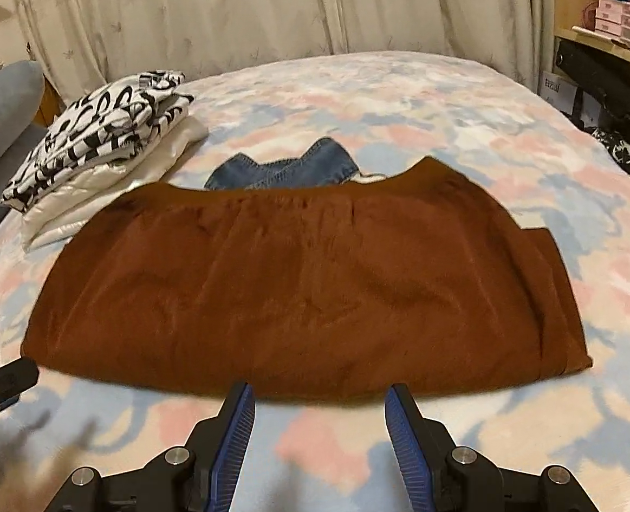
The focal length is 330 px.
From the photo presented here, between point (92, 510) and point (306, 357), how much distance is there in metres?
0.162

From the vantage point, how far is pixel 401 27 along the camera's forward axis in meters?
1.204

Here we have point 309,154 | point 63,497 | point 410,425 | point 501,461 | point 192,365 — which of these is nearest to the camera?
point 63,497

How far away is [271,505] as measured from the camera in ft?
0.480

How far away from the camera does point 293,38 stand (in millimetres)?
1265

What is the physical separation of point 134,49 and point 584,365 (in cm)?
187.0

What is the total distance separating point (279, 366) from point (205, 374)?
52 millimetres

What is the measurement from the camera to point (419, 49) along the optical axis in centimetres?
126.4

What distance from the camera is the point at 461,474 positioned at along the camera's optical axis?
6.1 centimetres

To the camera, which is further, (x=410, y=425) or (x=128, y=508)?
(x=410, y=425)

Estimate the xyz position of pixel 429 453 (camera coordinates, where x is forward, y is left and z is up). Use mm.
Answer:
(71, -30, -50)

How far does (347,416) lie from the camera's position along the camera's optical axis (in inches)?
7.26

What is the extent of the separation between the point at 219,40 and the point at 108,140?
3.855ft

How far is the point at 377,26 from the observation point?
3.972ft

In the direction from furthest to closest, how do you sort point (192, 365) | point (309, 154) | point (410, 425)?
point (309, 154) → point (192, 365) → point (410, 425)

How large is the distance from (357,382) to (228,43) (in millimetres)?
1572

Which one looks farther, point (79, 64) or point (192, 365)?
point (79, 64)

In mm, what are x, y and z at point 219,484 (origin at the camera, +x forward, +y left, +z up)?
(58, 22, -49)

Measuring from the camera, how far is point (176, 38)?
1.217 m

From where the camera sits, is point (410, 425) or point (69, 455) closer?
point (410, 425)

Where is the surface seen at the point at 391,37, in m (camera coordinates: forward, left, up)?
(1.241, -0.339, 1.006)

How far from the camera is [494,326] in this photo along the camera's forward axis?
0.643 ft
